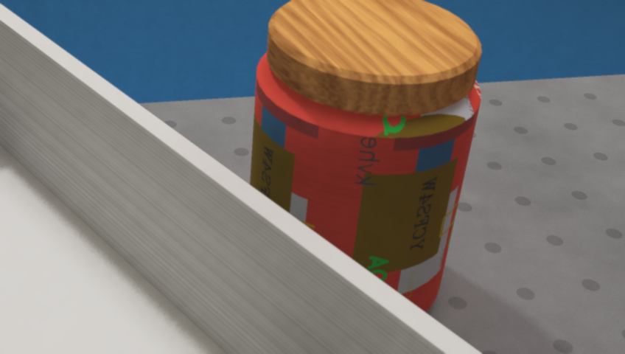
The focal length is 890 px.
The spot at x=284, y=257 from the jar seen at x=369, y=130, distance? 5.0 cm
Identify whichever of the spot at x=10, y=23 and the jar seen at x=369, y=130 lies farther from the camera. the spot at x=10, y=23
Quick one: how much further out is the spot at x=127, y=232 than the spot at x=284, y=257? 7.8 cm
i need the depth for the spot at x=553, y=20 252.3 cm
